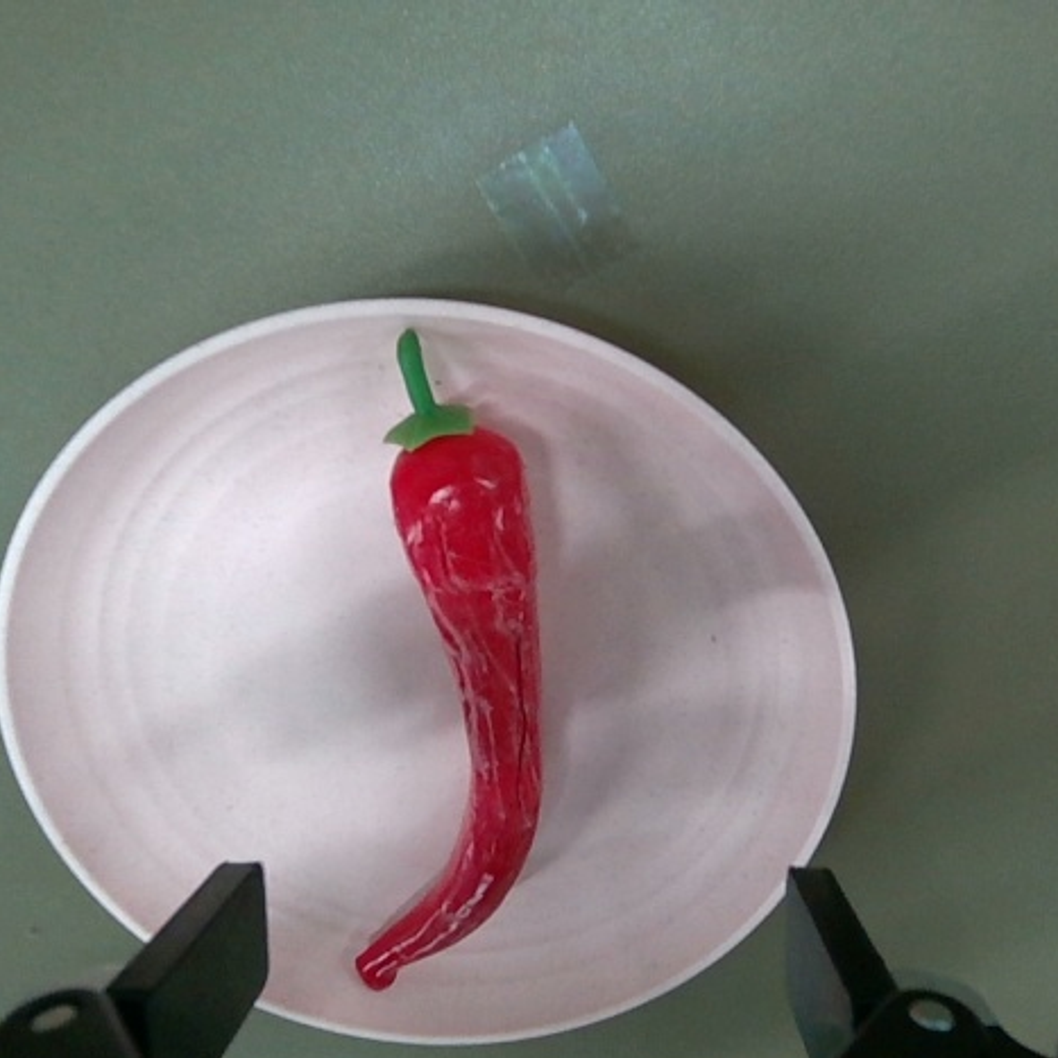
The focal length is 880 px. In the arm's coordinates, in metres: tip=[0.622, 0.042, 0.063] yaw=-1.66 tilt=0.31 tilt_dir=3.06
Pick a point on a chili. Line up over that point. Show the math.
Chili: pixel (472, 678)
Going straight down, the gripper lands at: (538, 753)
Gap right in the picture ≈ -0.014 m
Gap up in the picture ≈ 0.023 m
Picture right, in the arm's axes = (cos(yaw), sin(yaw)) = (cos(-1.66), sin(-1.66)) = (-0.089, -0.996)
Picture up, in the arm's axes = (-sin(yaw), cos(yaw)) = (0.996, -0.089)
Move = gap right × picture right + gap up × picture up = -0.014 × (-0.089, -0.996) + 0.023 × (0.996, -0.089) = (0.024, 0.012) m
New position = tip + move = (0.622, 0.042) + (0.024, 0.012) = (0.646, 0.054) m
Distance to move = √(0.024² + 0.012²) = 0.027 m
Lined up already (within 0.02 m)? 0.027 ≥ 0.02, so no
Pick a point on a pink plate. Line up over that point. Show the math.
Pink plate: pixel (195, 658)
Going straight down, the gripper lands at: (538, 753)
Gap right in the picture ≈ -0.085 m
Gap up in the picture ≈ 0.016 m
Picture right, in the arm's axes = (cos(yaw), sin(yaw)) = (cos(-1.66), sin(-1.66)) = (-0.089, -0.996)
Picture up, in the arm's axes = (-sin(yaw), cos(yaw)) = (0.996, -0.089)
Move = gap right × picture right + gap up × picture up = -0.085 × (-0.089, -0.996) + 0.016 × (0.996, -0.089) = (0.024, 0.083) m
New position = tip + move = (0.622, 0.042) + (0.024, 0.083) = (0.646, 0.125) m
Distance to move = √(0.024² + 0.083²) = 0.086 m
Lined up already (within 0.02 m)? 0.086 ≥ 0.02, so no
